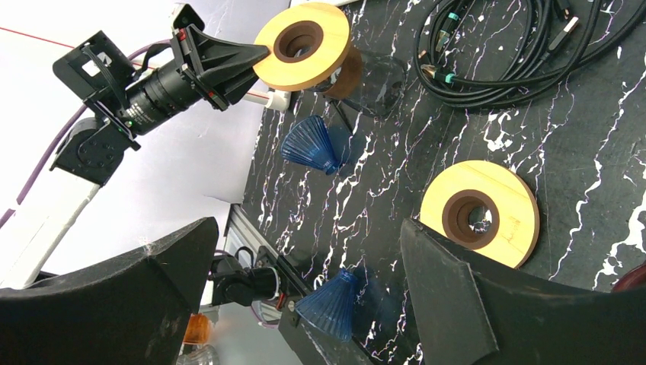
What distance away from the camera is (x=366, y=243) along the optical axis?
482mm

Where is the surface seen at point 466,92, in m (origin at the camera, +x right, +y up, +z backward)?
(0.155, 0.102, -0.356)

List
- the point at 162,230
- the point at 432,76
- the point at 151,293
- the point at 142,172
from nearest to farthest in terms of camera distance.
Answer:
the point at 151,293 < the point at 432,76 < the point at 142,172 < the point at 162,230

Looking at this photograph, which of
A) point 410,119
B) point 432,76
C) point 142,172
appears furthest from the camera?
point 142,172

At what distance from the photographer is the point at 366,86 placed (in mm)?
422

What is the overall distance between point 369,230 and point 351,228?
0.125ft

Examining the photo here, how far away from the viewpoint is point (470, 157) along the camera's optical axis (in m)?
0.364

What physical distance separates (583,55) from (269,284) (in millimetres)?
565

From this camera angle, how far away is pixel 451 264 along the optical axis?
9.3 centimetres

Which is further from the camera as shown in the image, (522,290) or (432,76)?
(432,76)

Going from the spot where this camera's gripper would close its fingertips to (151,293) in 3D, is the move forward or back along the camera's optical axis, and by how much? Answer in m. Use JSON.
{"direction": "back", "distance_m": 0.058}

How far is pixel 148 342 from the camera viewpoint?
0.090 m

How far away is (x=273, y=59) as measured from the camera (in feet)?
1.229

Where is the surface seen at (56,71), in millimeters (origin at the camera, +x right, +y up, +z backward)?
(-296, 127, -363)

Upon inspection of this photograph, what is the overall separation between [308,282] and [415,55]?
1.325 ft

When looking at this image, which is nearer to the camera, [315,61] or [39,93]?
[315,61]

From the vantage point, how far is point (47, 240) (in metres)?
0.405

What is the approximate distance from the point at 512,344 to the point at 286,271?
61.0 centimetres

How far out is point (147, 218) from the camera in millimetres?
781

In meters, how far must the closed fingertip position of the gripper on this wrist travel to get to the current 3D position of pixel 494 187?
0.239

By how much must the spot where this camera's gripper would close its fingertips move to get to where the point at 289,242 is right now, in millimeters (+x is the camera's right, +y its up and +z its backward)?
(-60, -95, -503)

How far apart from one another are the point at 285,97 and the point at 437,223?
43.8 cm

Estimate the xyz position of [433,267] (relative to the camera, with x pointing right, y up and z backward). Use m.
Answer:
(0.035, -0.026, -0.106)

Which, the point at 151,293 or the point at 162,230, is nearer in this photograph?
the point at 151,293

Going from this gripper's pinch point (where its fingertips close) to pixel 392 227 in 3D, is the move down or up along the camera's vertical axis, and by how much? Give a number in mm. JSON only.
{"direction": "down", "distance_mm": 39}

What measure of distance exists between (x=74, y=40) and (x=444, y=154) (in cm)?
67.6

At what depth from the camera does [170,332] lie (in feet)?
0.338
